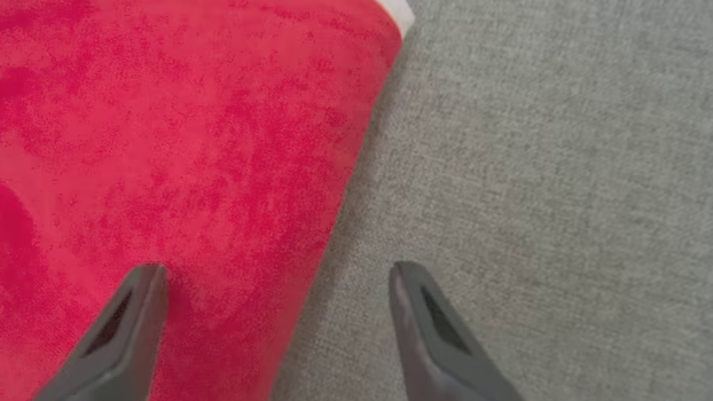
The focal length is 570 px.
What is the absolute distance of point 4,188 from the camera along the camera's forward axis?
12.0cm

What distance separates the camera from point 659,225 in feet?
0.395

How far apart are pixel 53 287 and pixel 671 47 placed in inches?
5.65

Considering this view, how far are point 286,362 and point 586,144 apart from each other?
3.25 inches

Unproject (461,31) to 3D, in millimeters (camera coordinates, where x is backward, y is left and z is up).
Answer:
(-141, -25, 41)

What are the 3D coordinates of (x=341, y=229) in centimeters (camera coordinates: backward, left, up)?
(-13.4, 0.4, -0.7)

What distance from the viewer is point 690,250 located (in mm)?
118

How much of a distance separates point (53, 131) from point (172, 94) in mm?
30

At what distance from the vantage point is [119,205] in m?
0.117

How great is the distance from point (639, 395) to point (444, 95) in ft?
0.247

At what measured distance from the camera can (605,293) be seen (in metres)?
0.119

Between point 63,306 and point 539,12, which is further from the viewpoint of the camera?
point 539,12

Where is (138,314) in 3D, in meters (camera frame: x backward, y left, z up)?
(-0.087, 0.035, -0.019)

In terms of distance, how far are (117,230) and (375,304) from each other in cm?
5.9

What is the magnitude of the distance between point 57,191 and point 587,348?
0.383 ft

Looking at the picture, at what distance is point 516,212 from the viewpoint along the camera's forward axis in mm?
127

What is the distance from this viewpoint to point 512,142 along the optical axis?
0.430 ft

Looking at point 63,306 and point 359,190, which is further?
point 359,190

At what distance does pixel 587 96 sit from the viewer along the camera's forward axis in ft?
0.428

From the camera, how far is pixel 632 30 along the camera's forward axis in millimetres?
132
